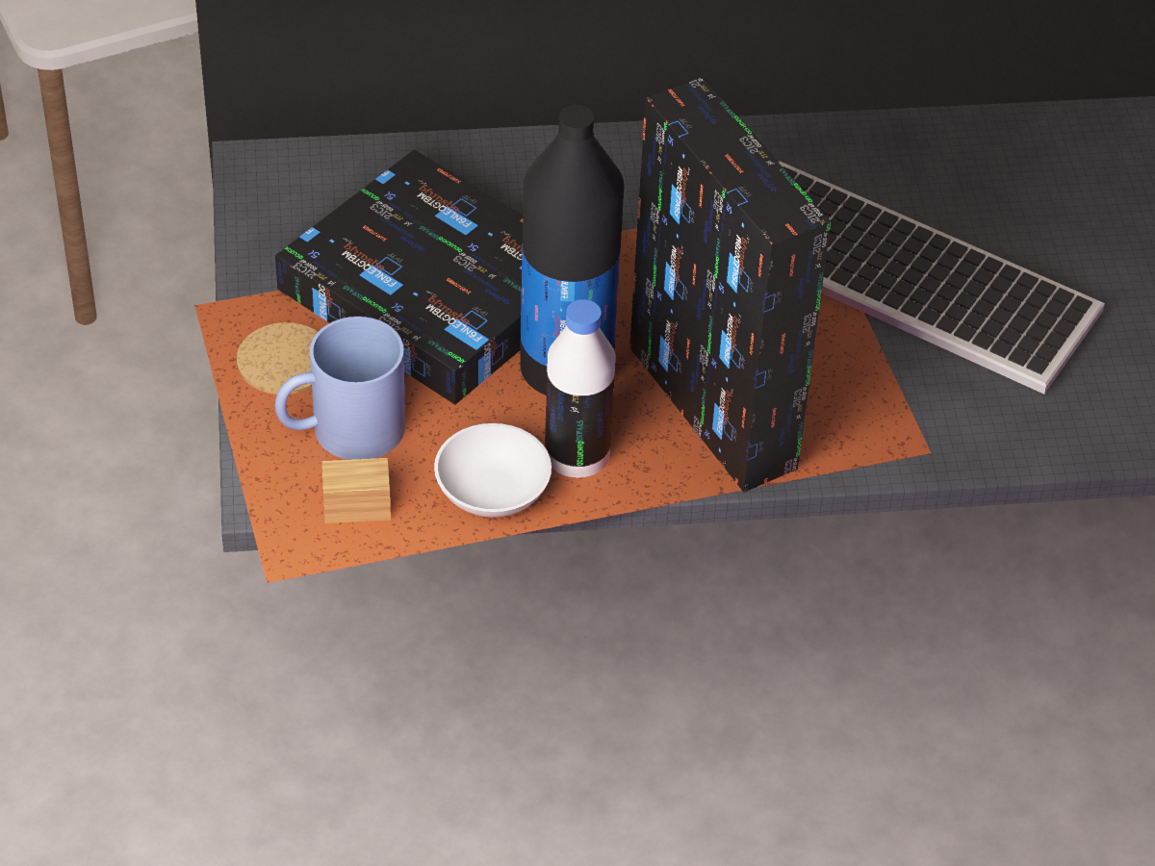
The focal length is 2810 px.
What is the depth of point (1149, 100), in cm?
290.0
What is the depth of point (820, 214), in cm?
231.9
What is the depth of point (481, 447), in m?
2.537
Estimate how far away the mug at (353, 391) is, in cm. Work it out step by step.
Real span ≈ 12.5 cm
Opposite edges: (322, 445), (391, 328)
Span in the image = √((391 - 322)² + (445 - 328)²) = 136 px
Depth = focal length × real span / span in the image = 2810 × 12.5 / 136 = 258.3 cm
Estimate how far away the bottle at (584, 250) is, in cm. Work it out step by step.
Real span ≈ 8.6 cm
Opposite edges: (523, 249), (620, 251)
Span in the image = √((620 - 523)² + (251 - 249)²) = 97 px
Depth = focal length × real span / span in the image = 2810 × 8.6 / 97 = 249.1 cm
